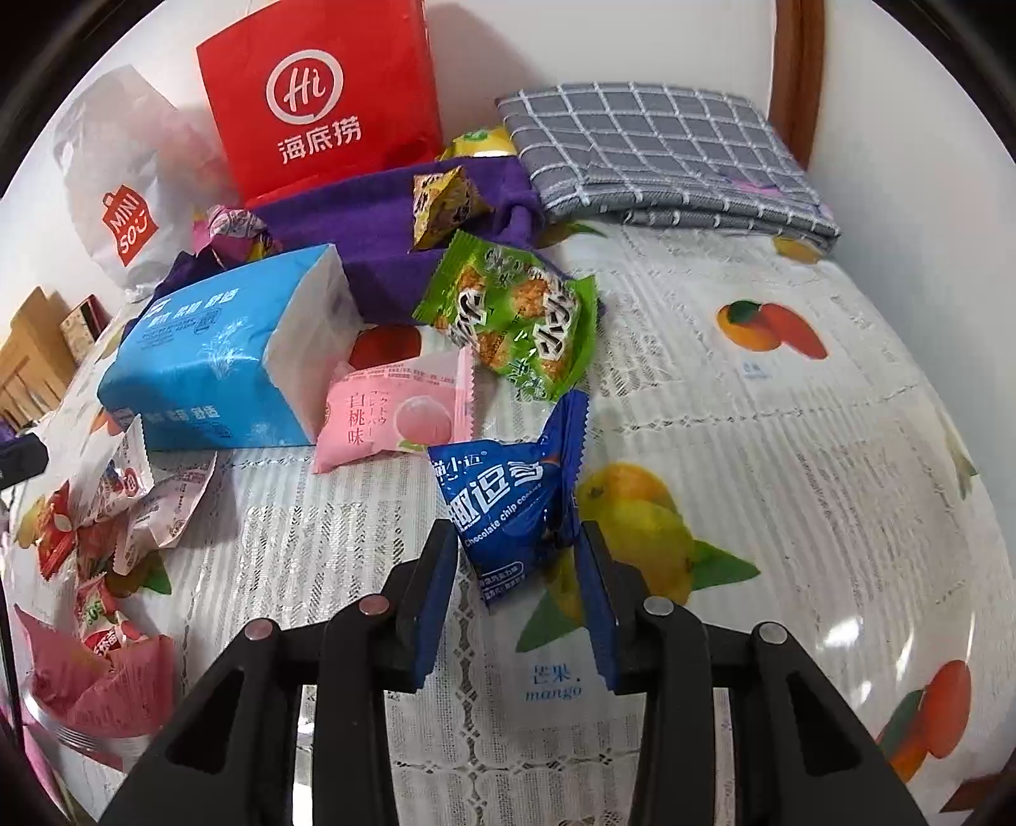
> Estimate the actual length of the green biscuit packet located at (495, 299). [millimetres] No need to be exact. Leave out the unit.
77
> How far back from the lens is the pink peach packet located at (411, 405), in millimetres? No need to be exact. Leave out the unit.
146
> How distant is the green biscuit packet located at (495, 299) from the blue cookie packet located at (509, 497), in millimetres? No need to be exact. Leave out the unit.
85
